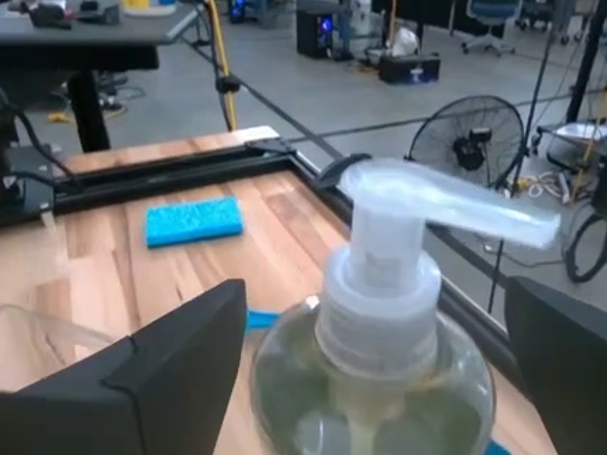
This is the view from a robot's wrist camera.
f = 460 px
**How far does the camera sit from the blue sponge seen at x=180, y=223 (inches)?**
20.0 inches.

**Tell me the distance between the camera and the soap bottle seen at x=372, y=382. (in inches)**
3.6 inches.

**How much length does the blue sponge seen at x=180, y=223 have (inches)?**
4.1 inches.

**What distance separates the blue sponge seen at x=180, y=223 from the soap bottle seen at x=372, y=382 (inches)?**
17.8 inches.

